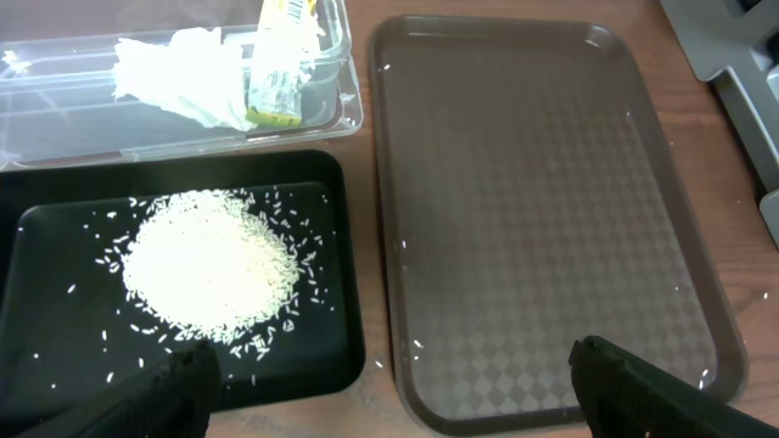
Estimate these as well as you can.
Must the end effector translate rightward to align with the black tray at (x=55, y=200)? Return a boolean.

false

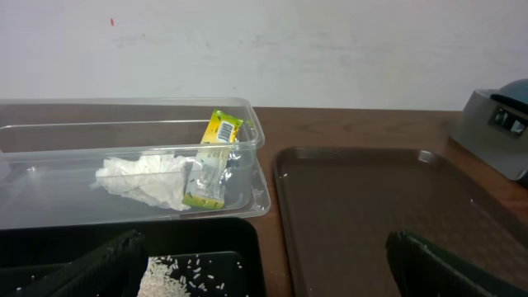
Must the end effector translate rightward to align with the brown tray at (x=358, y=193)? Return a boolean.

true

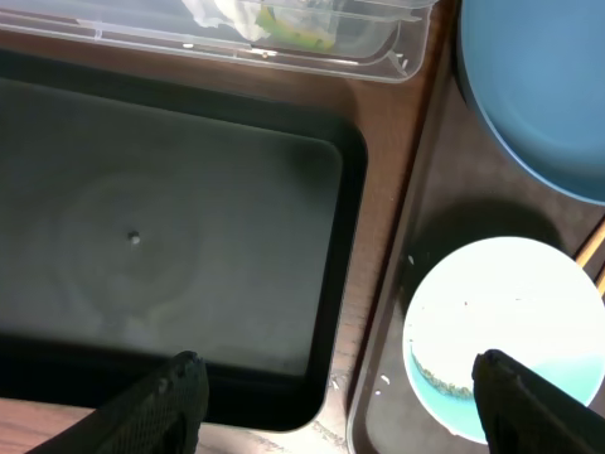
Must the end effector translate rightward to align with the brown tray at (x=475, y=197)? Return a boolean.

true

